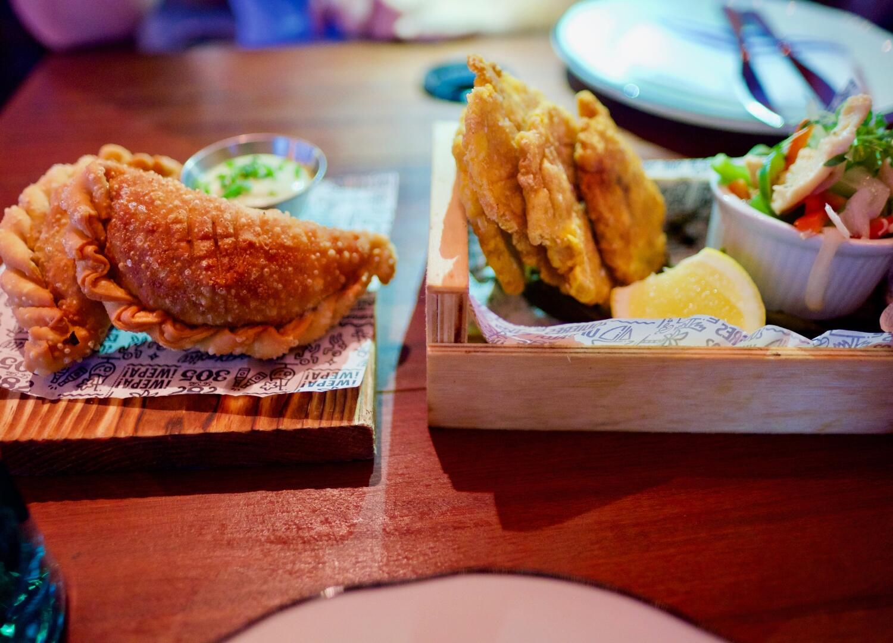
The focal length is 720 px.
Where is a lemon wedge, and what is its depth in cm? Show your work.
Location: (695, 293)
Edges: (611, 295), (759, 291)
Span in the image = sqrt((759 - 611)**2 + (295 - 291)**2) = 148 px
Actual span ~ 5.6 cm
Distance from the camera = focal length * actual span / span in the image = 720 * 5.6 / 148 = 27.2 cm
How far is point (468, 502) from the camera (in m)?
0.245
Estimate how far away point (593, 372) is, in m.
0.251
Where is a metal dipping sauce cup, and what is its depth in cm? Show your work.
Location: (261, 146)
Edges: (189, 157), (325, 168)
Span in the image = sqrt((325 - 189)**2 + (168 - 157)**2) = 136 px
Actual span ~ 6.9 cm
Distance from the camera = focal length * actual span / span in the image = 720 * 6.9 / 136 = 36.5 cm
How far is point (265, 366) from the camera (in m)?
0.272
